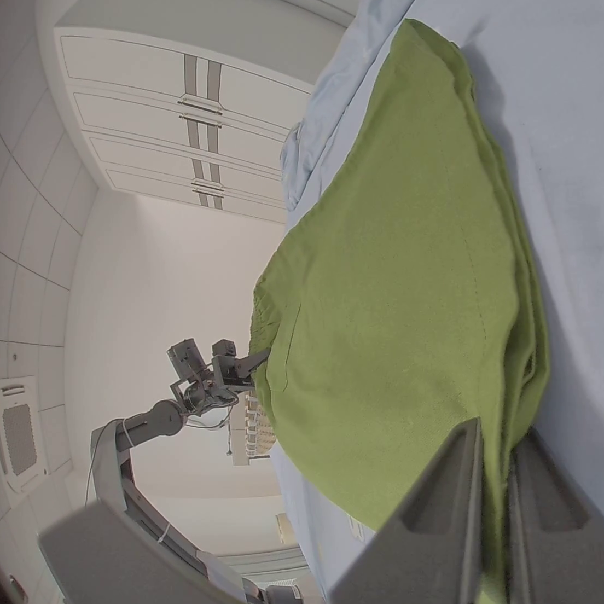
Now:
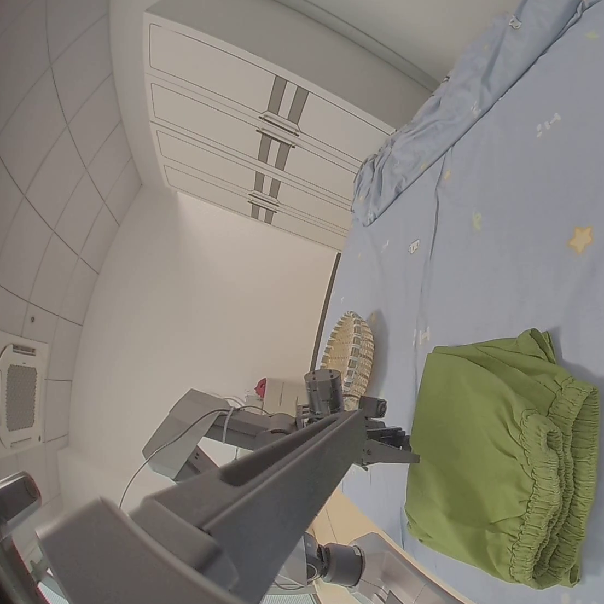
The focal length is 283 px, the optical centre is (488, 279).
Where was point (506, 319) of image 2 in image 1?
hidden
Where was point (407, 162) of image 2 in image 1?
[311, 133]
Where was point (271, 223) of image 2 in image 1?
[221, 208]
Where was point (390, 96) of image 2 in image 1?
[317, 51]
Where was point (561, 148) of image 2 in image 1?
hidden
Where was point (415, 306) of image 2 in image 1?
hidden
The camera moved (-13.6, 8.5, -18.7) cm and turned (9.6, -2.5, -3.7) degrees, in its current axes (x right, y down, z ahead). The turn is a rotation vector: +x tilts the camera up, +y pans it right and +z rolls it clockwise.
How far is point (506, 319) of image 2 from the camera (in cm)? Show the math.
In image 1: hidden, so can't triangulate
Depth by eye ≈ 36.5 cm
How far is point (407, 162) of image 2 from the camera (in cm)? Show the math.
In image 1: (311, 133)
Lens distortion: too large to triangulate
Depth by eye ≈ 85.8 cm
